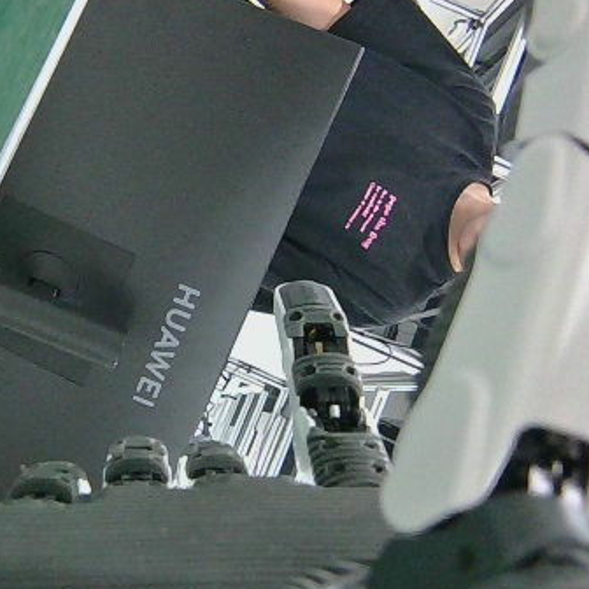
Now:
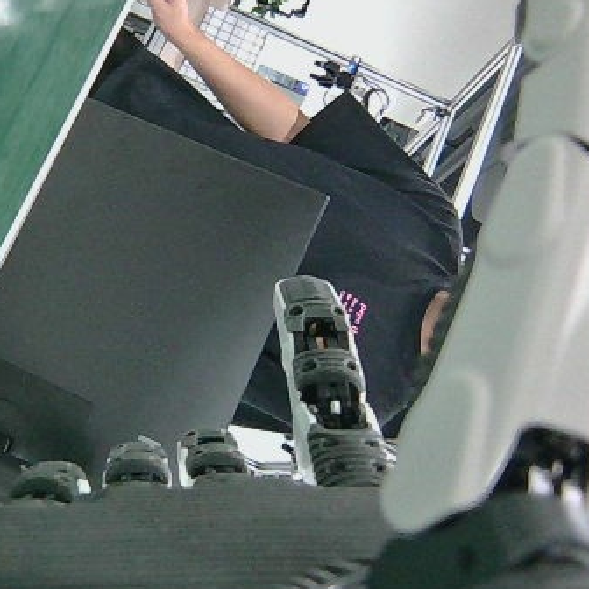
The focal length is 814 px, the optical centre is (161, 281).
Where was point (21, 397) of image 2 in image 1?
[65, 249]
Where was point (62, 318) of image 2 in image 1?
[103, 173]
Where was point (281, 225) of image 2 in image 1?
[314, 75]
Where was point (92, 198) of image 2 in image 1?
[130, 55]
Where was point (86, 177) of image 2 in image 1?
[124, 34]
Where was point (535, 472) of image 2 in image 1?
on the gripper
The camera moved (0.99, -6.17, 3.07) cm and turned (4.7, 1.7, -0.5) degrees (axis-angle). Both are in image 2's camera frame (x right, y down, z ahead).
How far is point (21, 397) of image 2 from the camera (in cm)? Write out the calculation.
Match in image 1: (65, 249)
Lens distortion: small
Without the rotation = (65, 249) rotated by (-4.7, -1.7, 0.5) degrees = (40, 315)
Shift in y = 315 - 397 = -82 px
Pixels from centre = 315 - 281 = 34 px
Depth = (focal length * move down - pixels from centre * move ahead) / shift = (814 * (-6.17) - 34 * 3.07) / (-82) = (-5022.38 - 104.38) / (-82) = -5126.76 / (-82) = 62.5 cm
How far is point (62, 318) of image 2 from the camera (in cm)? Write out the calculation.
Match in image 1: (103, 173)
Lens distortion: small
Without the rotation = (103, 173) rotated by (-4.7, -1.7, 0.5) degrees = (80, 240)
Shift in y = 240 - 318 = -78 px
Pixels from centre = 240 - 281 = -41 px
Depth = (focal length * move down - pixels from centre * move ahead) / shift = (814 * (-6.17) - (-41) * 3.07) / (-78) = (-5022.38 - (-125.87)) / (-78) = -4896.51 / (-78) = 62.8 cm
